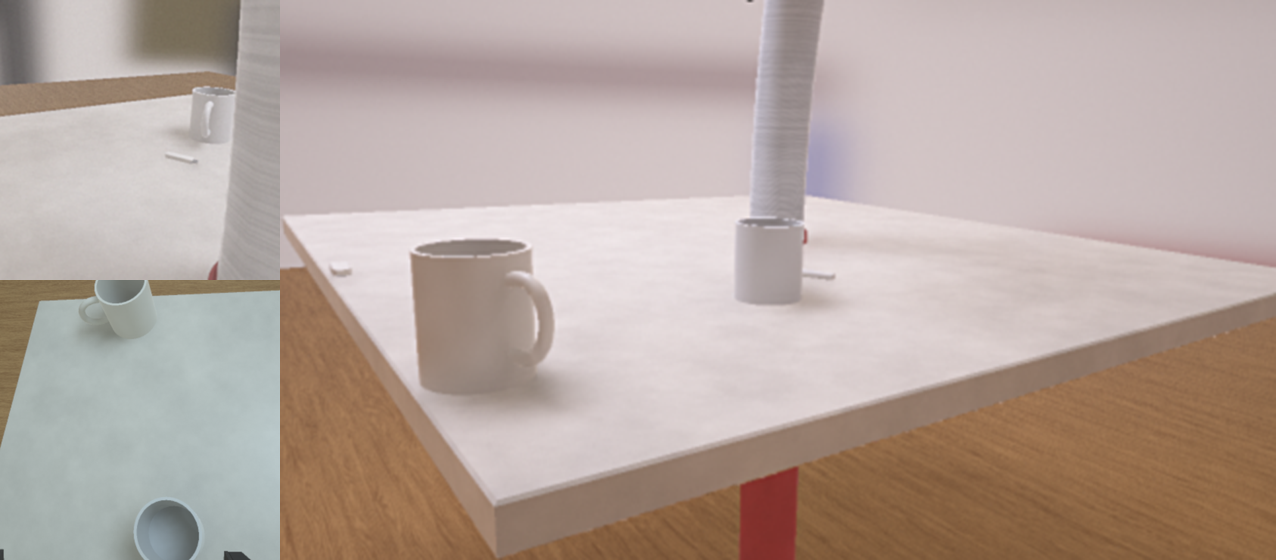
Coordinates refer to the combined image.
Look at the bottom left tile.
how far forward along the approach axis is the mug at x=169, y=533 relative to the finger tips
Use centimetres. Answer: 25.3 centimetres
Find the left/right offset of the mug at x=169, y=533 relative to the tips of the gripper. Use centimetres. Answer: right 6.3 centimetres
